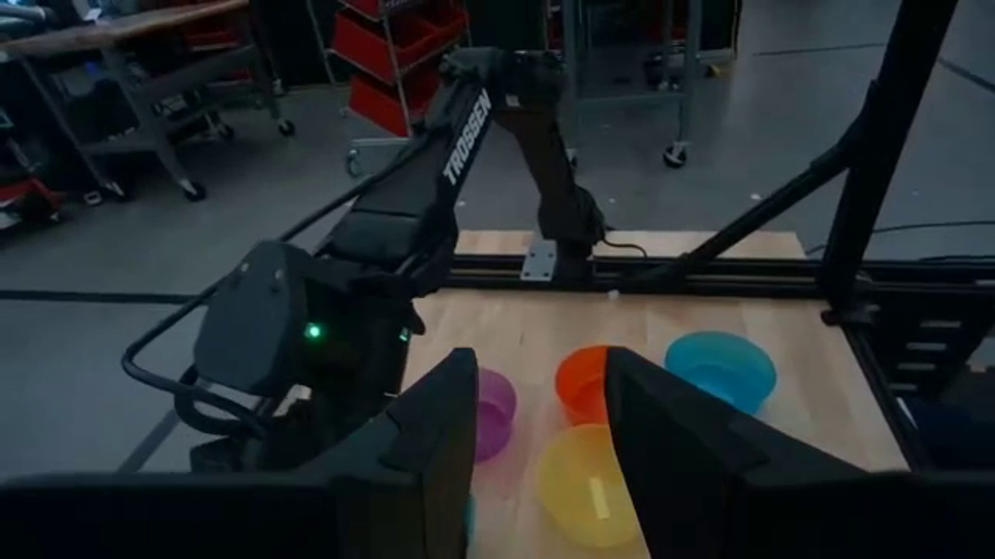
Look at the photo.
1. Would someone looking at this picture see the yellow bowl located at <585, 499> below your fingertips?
yes
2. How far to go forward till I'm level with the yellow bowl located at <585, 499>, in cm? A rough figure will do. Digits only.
30
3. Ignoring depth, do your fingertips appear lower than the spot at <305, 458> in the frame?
no
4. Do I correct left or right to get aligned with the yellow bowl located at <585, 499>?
right
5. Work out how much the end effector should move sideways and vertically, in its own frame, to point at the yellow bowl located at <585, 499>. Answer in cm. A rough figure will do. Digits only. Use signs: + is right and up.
[7, -32]
